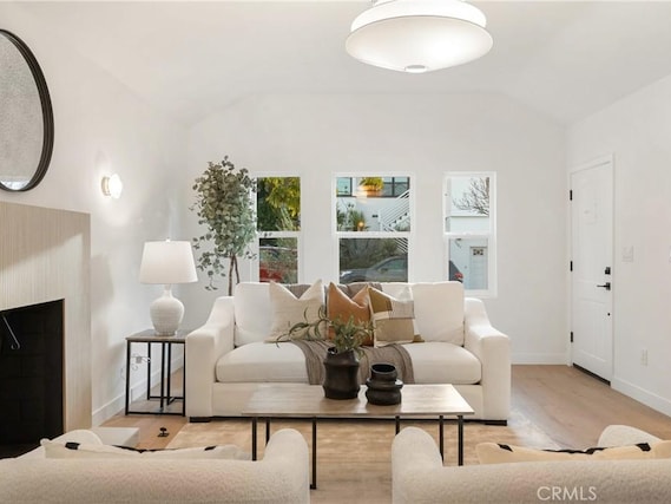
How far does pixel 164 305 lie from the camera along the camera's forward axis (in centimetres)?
404

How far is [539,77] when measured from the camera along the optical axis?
4.86 meters

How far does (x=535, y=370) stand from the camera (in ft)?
17.5

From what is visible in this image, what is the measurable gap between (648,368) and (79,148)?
171 inches

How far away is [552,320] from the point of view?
5.61m

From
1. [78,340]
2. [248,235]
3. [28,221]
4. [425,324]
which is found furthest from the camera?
[248,235]

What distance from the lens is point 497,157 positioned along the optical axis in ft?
18.5

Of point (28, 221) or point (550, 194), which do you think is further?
point (550, 194)

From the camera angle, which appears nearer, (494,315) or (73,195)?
(73,195)

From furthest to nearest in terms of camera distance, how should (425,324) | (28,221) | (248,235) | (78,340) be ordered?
(248,235), (425,324), (78,340), (28,221)

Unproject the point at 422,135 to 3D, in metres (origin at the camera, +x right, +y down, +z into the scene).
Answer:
(0.90, -1.21, 5.67)

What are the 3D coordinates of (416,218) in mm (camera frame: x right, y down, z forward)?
(848, -344, 5706)

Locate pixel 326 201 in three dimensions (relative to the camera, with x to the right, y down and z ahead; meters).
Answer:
(-0.10, -0.53, 5.72)

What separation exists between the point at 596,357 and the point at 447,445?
95.7 inches

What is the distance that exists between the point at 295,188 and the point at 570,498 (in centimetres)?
495

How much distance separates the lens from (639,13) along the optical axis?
11.0 ft

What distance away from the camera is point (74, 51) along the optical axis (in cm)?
353

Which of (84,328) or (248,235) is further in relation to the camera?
(248,235)

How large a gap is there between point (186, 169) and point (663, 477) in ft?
17.6

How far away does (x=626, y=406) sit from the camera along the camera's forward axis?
160 inches

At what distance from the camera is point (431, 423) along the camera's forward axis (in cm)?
367

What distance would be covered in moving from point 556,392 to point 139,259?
3.60m

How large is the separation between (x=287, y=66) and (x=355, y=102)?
1.07m
